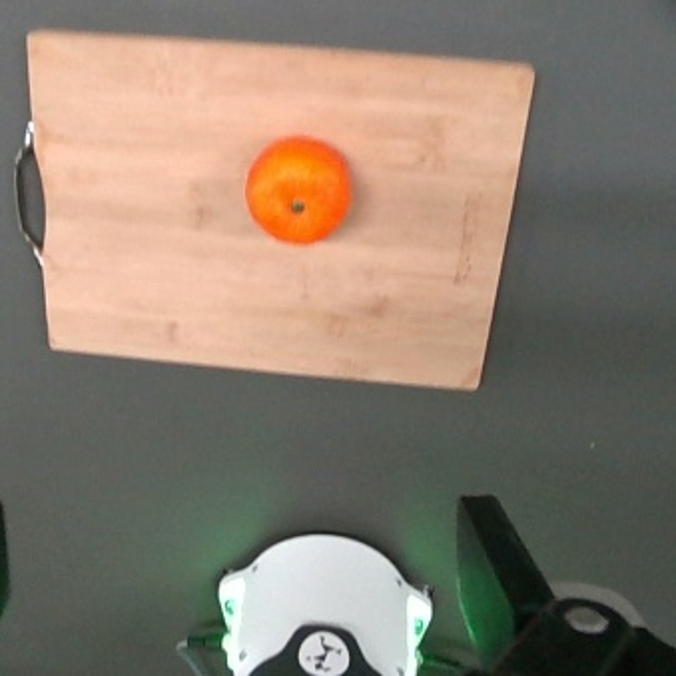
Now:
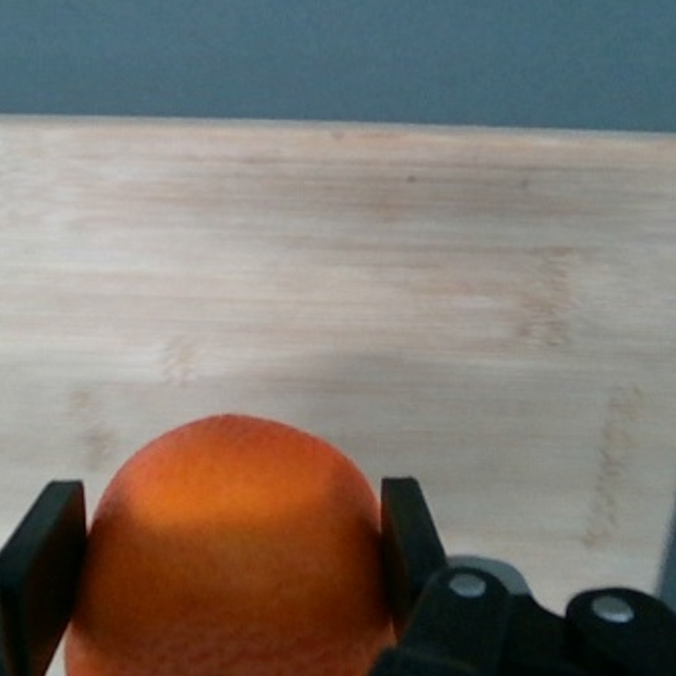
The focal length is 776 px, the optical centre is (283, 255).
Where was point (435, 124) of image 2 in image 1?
[382, 52]
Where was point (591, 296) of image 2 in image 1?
[456, 142]
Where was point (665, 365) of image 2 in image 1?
[494, 181]
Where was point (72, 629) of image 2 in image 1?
on the gripper
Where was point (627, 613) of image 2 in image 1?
on the gripper
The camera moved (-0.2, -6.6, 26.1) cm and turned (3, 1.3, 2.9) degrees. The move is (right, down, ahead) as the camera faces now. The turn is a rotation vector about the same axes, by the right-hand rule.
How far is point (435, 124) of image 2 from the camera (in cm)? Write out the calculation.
Match in image 1: (382, 52)
Lens distortion: small
Without the rotation = (382, 52) rotated by (-3, -1.3, -2.9) degrees = (354, 91)
Disparity in x = 354 - 435 = -81 px
Pixels from centre = 354 - 283 = 71 px
Depth = (focal length · move right - pixels from centre · move ahead) / disparity = (776 · (-0.2) - 71 · 26.1) / (-81) = (-155.2 - 1853.1) / (-81) = -2008.3 / (-81) = 24.8 cm
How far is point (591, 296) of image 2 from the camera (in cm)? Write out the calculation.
Match in image 1: (456, 142)
Lens distortion: small
Without the rotation = (456, 142) rotated by (-3, -1.3, -2.9) degrees = (432, 176)
Disparity in x = 432 - 591 = -159 px
Pixels from centre = 432 - 283 = 149 px
Depth = (focal length · move right - pixels from centre · move ahead) / disparity = (776 · (-0.2) - 149 · 26.1) / (-159) = (-155.2 - 3888.9) / (-159) = -4044.1 / (-159) = 25.4 cm
